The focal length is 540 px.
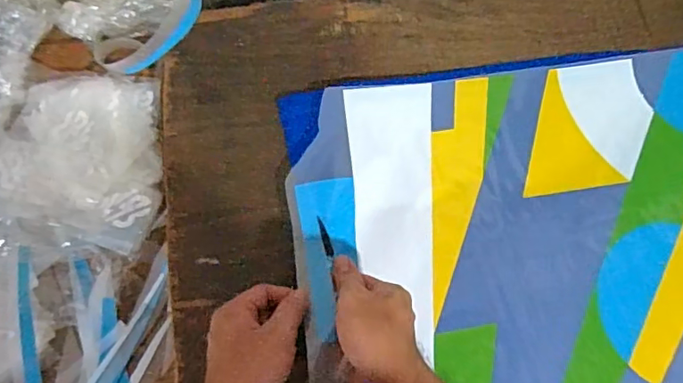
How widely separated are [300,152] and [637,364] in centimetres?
37.1

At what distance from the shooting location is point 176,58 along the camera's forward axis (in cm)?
58.0

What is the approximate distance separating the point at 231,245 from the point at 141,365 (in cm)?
13.9

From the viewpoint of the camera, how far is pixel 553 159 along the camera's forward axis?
22.02 inches

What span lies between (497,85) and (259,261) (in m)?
0.313

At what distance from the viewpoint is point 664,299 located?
1.707 ft

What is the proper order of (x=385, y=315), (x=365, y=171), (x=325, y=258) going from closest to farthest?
(x=385, y=315)
(x=325, y=258)
(x=365, y=171)

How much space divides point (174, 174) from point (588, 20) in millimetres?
500

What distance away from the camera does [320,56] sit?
1.906 ft

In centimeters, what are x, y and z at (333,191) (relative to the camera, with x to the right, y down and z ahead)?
(-0.8, 0.0, 51.6)

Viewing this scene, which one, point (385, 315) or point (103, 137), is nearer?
point (385, 315)

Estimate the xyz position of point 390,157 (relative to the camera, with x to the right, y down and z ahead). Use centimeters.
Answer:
(5.0, -3.5, 54.4)

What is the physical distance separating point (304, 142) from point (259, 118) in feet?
0.196

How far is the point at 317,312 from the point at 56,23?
0.418 metres

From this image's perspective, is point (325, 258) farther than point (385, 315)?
Yes

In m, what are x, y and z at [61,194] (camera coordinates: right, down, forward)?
(-0.277, 0.003, 0.531)

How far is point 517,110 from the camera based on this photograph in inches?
22.77

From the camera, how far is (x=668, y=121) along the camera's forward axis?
575 mm

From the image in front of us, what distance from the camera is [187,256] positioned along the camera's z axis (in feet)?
1.639

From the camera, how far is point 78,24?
1.917 ft

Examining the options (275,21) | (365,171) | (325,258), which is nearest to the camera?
(325,258)

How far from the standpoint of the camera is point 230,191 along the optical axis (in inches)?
20.73

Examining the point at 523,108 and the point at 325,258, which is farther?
the point at 523,108
